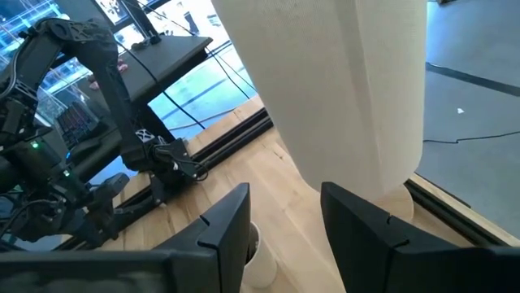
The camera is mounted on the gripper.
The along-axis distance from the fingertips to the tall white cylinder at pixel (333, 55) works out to 8.2 cm.
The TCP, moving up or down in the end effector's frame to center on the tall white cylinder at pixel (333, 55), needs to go 5.1 cm up.
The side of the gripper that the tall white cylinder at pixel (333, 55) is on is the right.
